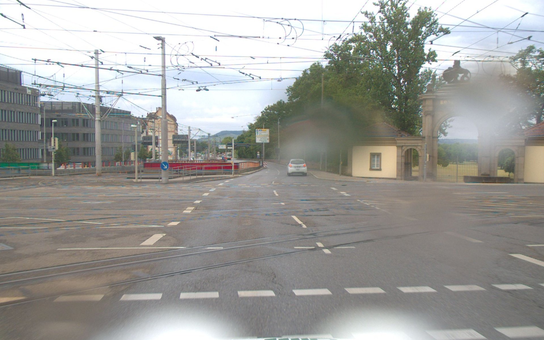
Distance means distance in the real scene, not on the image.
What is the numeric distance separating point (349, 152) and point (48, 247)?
43299mm

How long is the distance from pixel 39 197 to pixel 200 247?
47.2ft

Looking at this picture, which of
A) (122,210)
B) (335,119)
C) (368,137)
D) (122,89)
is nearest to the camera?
(122,210)

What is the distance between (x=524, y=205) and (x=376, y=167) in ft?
104

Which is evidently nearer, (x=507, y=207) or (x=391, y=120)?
(x=507, y=207)

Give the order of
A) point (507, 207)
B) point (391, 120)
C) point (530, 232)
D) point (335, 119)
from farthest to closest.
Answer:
point (391, 120) → point (335, 119) → point (507, 207) → point (530, 232)

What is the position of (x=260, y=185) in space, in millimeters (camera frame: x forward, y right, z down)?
(27464, -659, 873)

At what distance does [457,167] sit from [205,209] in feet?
116

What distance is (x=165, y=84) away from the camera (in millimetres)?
32115

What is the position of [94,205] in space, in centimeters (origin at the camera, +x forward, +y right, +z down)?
(1636, -627, 119)

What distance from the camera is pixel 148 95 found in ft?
104

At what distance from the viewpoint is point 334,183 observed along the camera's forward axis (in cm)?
2862

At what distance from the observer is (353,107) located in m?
54.7

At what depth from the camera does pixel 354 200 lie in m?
18.9

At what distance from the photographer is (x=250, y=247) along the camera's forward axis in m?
8.59

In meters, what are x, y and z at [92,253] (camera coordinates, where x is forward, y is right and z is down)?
(7.98, -3.10, 1.38)

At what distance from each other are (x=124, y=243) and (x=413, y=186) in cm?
2076

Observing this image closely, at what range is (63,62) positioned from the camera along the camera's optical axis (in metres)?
27.6

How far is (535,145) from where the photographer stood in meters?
42.3

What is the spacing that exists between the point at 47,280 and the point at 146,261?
1.54 m

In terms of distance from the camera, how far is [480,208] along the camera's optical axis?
53.9ft

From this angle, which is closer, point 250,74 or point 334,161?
point 250,74

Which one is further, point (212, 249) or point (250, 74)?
point (250, 74)
